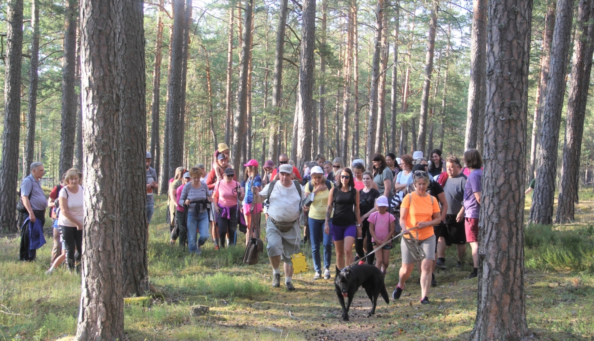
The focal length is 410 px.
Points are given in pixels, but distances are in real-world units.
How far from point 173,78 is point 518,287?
12965mm

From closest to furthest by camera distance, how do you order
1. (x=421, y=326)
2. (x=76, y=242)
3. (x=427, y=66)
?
(x=421, y=326) → (x=76, y=242) → (x=427, y=66)

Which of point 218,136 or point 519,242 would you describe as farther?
point 218,136

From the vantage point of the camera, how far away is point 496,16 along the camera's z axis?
4.12 meters

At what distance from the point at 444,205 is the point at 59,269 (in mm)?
6742

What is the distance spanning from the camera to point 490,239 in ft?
13.6

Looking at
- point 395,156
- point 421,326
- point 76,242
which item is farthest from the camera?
point 395,156

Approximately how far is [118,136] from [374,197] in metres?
4.93

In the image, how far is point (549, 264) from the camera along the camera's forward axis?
680 cm

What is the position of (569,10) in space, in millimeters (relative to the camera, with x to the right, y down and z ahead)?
(6804, -3978, 10336)

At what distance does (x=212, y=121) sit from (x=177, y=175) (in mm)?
21923

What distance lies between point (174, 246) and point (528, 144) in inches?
2427

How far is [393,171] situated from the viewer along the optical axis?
10109mm

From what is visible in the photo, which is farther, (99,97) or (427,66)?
(427,66)

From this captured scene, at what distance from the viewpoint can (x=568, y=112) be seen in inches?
484

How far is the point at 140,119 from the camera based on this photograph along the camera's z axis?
627 cm

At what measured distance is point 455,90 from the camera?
2947 cm

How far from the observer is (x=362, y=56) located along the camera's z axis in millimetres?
37094

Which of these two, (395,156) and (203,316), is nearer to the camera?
(203,316)

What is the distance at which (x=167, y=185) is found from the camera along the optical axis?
21203 millimetres

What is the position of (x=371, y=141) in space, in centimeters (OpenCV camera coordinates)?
(353, -136, 1969)

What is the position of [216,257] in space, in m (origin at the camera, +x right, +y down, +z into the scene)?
(-1.80, 1.94, 9.20)

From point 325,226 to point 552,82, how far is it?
777 cm
